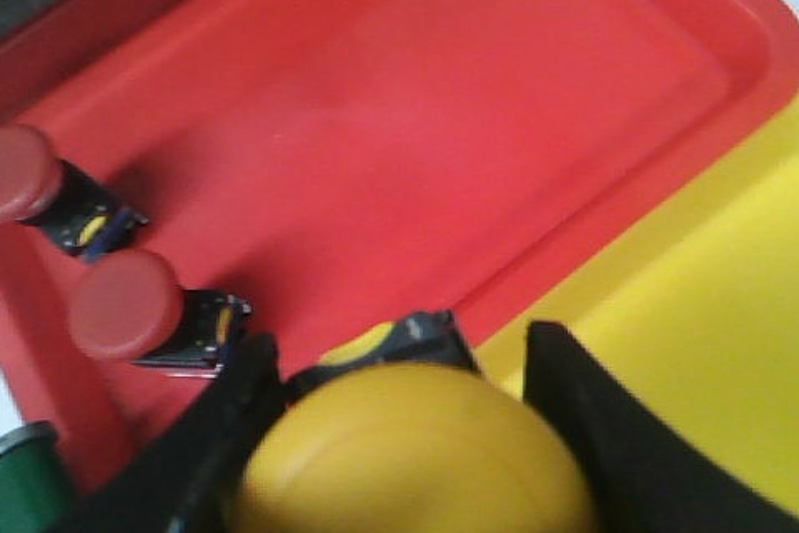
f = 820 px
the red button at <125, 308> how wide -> 3.8 centimeters.
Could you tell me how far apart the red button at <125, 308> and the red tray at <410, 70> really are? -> 17.0 centimeters.
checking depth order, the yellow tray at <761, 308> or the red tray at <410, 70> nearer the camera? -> The yellow tray.
